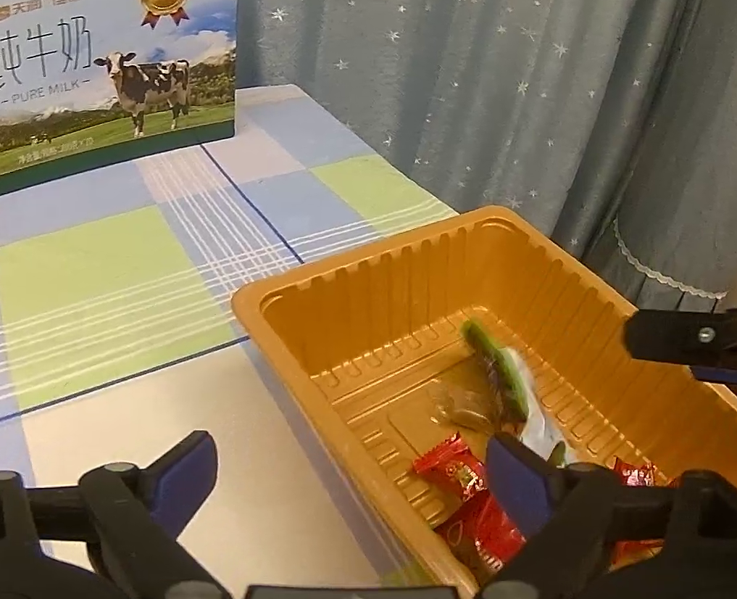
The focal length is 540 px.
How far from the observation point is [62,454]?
25.7 centimetres

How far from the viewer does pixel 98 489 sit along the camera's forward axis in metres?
0.084

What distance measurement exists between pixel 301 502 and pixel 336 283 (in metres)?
0.123

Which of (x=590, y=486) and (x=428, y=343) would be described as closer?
(x=590, y=486)

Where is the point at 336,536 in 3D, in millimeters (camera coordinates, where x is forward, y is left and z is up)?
(253, 15, -119)

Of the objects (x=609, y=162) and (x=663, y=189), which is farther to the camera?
(x=609, y=162)

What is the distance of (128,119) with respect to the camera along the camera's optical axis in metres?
0.461

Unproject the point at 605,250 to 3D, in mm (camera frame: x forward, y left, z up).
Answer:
(1337, -629, 131)

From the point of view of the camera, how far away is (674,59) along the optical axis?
104.7 centimetres

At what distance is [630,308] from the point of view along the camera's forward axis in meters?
0.315

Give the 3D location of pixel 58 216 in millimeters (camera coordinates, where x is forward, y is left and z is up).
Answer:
(408, 266, 73)

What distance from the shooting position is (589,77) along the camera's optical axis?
984mm

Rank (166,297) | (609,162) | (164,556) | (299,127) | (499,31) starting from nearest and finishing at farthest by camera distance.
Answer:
(164,556) < (166,297) < (299,127) < (499,31) < (609,162)

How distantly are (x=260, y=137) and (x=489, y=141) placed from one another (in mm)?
697

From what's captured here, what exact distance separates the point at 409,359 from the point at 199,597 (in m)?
0.295

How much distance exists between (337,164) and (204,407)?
303 millimetres

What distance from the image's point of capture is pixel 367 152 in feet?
1.807

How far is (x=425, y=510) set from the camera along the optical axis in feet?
0.883

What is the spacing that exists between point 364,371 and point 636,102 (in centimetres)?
115.9

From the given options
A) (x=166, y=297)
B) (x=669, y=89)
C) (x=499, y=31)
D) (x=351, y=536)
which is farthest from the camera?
(x=669, y=89)

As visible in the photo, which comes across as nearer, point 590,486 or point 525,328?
point 590,486

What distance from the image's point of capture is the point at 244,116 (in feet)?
1.923

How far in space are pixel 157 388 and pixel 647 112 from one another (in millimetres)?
1321
